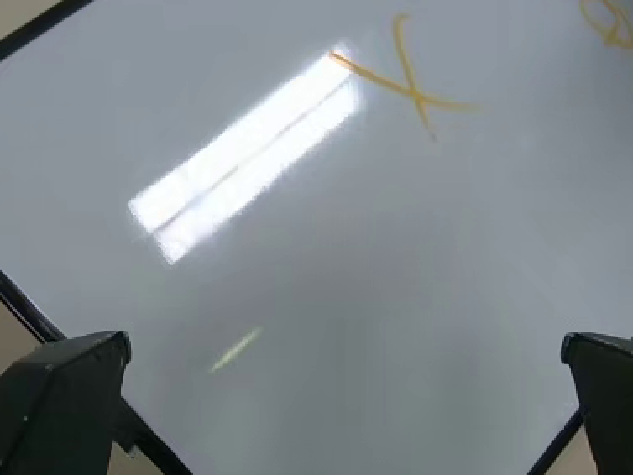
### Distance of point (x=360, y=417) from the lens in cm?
17.6 cm

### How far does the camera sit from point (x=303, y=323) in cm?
17.6 cm

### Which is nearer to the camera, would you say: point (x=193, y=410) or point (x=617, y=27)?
point (x=193, y=410)

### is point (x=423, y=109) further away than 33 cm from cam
no

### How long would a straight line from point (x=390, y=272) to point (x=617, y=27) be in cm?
13.6 cm

